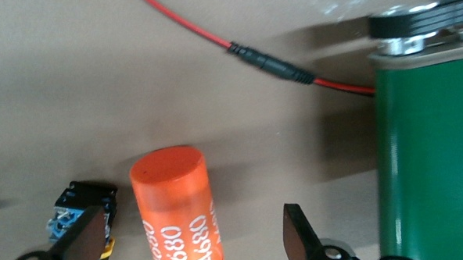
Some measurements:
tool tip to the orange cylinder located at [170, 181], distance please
0.022 m
